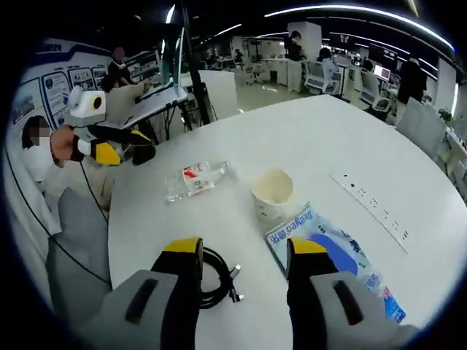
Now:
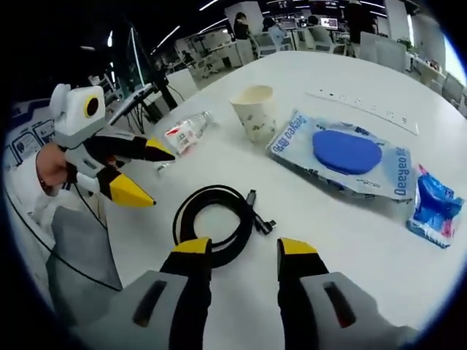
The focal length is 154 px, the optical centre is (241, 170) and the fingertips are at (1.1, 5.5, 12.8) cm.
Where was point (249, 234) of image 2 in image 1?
[223, 296]
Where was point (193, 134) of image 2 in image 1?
[208, 183]
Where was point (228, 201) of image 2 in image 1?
[216, 266]
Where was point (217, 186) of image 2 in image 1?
[210, 250]
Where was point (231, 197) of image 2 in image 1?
[218, 263]
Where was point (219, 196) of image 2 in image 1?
[209, 258]
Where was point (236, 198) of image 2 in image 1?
[221, 265]
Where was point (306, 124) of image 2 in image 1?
[311, 220]
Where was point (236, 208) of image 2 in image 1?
[221, 274]
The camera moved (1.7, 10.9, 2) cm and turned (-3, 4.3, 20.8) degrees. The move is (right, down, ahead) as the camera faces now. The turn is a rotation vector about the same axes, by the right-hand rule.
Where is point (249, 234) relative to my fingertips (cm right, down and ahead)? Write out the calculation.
In image 1: (223, 296)
Lens distortion: too large to triangulate
Depth by eye ≈ 15.7 cm
Right of the camera ≈ 0.8 cm
Down from the camera ≈ 7.0 cm
From the fingertips = (right, down, depth) − fingertips = (0.8, 7.0, 15.7) − (1.1, 5.5, 12.8) = (-0.3, 1.5, 2.9) cm
Between the fingers? no
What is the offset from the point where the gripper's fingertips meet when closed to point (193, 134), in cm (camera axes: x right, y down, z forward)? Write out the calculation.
In image 1: (208, 183)
Lens distortion: small
With the camera's turn undone = (208, 183) rotated by (3, -4.3, -20.8) degrees = (202, 188)
Shift in y = 188 − 134 = 54 px
Pixels from centre = 188 − 170 = 18 px
Depth = (focal length × move down − pixels from centre × move ahead) / shift = (154 × 10.9 − 18 × 2) / 54 = (1678.6 − 36) / 54 = 1642.6 / 54 = 30.4 cm
Right of the camera ≈ -10.1 cm
Down from the camera ≈ -7.4 cm
From the fingertips = (right, down, depth) − fingertips = (-10.1, -7.4, 30.4) − (1.1, 5.5, 12.8) = (-11.2, -12.9, 17.6) cm
Between the fingers? no
